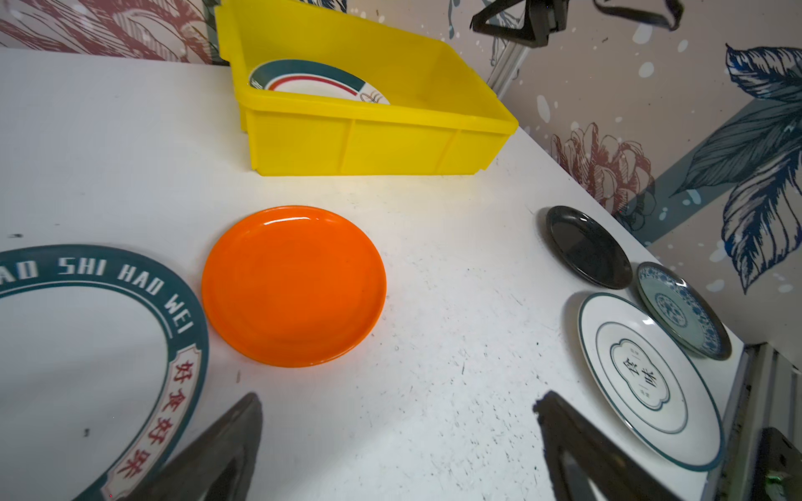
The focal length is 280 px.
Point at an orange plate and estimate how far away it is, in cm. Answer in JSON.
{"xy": [293, 287], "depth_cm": 25.2}
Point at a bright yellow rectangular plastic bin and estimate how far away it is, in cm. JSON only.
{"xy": [444, 129], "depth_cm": 35.9}
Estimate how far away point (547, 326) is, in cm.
33.5
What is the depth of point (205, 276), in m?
0.220
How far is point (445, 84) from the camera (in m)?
0.514
